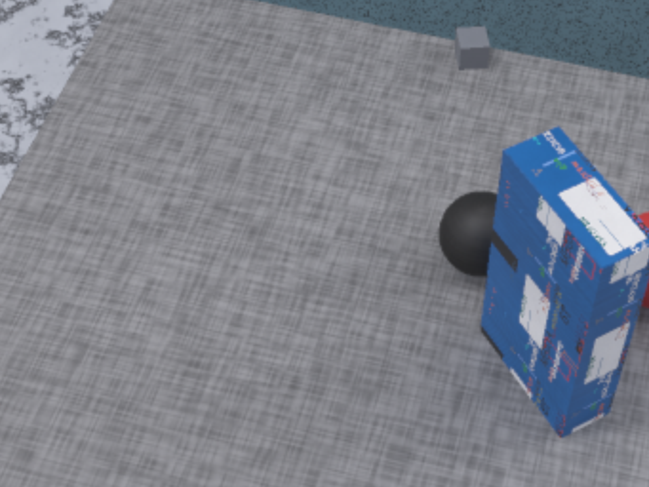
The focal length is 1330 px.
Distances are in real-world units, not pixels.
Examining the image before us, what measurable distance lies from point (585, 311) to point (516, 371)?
13.2cm

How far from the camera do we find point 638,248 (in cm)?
67.6

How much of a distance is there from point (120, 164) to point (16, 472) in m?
0.247

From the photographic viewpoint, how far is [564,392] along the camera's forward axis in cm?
77.4

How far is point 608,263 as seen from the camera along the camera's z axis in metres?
0.671

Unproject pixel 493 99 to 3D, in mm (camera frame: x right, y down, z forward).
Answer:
(126, -107, 985)

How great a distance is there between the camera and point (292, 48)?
102.2 cm

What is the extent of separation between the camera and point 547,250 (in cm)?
71.9

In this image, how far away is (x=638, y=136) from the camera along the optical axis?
960 mm

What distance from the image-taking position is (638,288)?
0.707 m

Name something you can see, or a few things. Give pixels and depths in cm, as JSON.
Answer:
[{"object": "box", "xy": [564, 278], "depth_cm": 71.4}, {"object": "ball", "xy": [469, 233], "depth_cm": 84.5}, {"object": "cube", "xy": [472, 48], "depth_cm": 98.8}]

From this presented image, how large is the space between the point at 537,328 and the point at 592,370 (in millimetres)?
41

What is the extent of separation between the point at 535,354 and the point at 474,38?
0.982 ft

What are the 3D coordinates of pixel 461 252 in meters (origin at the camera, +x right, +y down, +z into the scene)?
(0.088, 0.005, 0.851)

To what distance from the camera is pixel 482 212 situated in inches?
33.33
